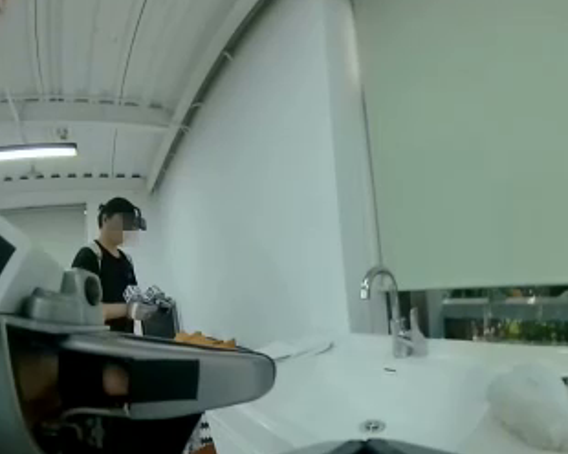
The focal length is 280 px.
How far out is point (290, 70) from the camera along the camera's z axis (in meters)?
1.326

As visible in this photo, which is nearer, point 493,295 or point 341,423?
point 341,423

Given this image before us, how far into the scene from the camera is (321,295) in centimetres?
103.0

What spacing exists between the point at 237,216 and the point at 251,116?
572mm

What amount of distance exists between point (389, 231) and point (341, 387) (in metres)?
0.606

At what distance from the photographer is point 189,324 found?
2.769 meters

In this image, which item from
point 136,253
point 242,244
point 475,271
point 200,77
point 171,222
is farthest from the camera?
point 136,253

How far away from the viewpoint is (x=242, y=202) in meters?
1.639

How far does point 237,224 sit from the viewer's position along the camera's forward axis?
1693 mm

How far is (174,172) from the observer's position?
3230 millimetres

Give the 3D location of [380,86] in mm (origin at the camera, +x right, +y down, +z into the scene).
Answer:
(352, -583, 1066)

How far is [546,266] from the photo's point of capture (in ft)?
1.677

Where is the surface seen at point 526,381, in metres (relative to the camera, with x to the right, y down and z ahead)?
(0.346, 0.214, 0.254)

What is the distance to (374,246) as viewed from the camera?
1.031 meters

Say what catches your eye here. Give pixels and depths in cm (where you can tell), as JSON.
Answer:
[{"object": "person", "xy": [114, 259]}, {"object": "sink", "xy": [404, 379], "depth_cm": 52.8}]

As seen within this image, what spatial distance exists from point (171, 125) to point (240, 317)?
2116 mm

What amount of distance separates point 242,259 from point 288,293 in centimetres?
48.9

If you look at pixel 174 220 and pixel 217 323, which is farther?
pixel 174 220
